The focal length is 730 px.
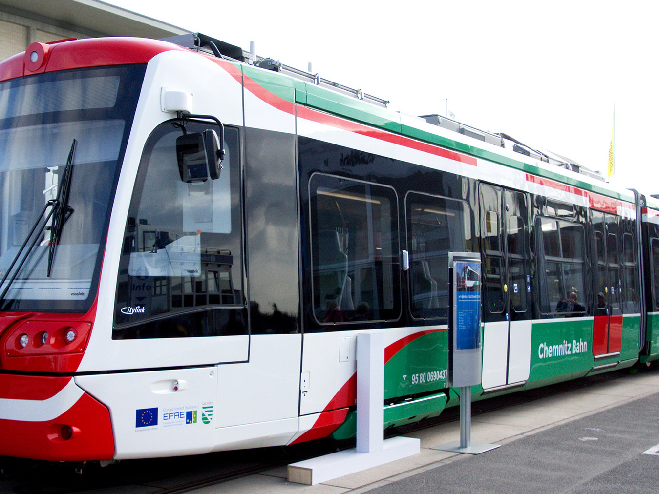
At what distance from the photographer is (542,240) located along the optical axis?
391 inches

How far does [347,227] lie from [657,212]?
1003cm

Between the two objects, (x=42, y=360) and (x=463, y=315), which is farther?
(x=463, y=315)

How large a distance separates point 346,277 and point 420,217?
4.84 feet

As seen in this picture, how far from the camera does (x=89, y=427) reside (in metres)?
4.56

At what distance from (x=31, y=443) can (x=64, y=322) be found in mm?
773

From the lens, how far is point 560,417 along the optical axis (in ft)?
31.2

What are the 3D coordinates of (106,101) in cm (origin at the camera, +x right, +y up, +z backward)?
(-157, 102, -510)

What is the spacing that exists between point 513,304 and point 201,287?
4.93 m

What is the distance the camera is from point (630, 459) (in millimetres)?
7001

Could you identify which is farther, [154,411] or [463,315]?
[463,315]

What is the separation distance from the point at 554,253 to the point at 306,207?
17.3 feet

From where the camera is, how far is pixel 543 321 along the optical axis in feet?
31.6

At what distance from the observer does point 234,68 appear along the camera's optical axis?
5697mm

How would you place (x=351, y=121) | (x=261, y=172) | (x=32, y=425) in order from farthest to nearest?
(x=351, y=121) → (x=261, y=172) → (x=32, y=425)

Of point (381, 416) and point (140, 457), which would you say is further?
point (381, 416)

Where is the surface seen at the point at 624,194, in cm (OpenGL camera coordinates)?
(526, 94, -1315)

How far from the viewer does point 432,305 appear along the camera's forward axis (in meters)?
7.68

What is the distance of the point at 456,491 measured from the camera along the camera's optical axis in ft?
19.1

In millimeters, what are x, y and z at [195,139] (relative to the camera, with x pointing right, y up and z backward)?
(-932, 744, -5050)

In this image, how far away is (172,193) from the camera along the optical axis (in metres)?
5.16

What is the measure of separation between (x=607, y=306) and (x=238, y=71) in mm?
8192

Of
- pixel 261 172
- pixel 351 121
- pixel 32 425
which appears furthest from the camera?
pixel 351 121
